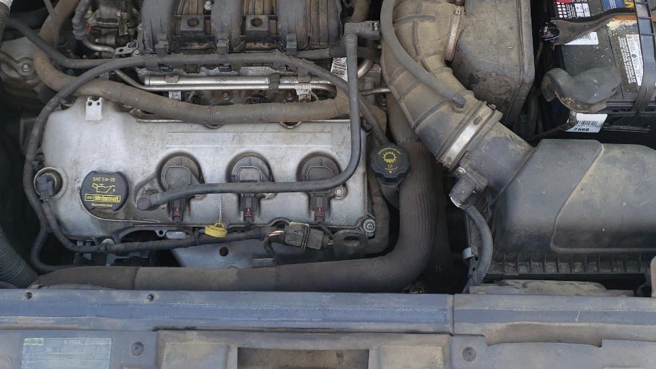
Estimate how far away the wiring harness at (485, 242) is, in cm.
107.0
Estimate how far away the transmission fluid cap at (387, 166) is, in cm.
117.7
